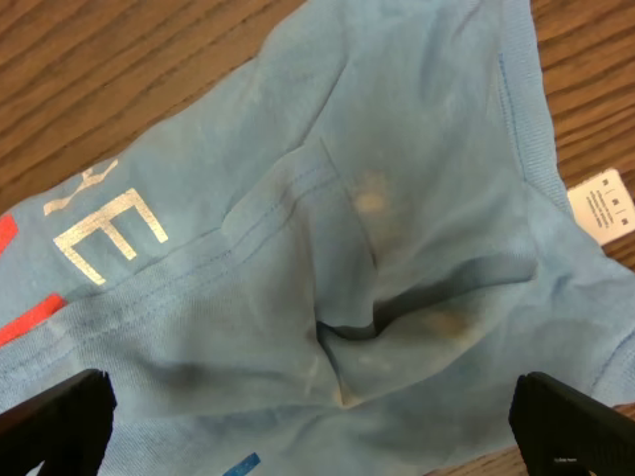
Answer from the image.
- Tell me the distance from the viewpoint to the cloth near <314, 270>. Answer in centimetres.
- approximately 15.6 cm
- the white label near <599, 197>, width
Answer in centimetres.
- approximately 2.3 cm
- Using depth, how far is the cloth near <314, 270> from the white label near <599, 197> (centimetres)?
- approximately 11.8 cm
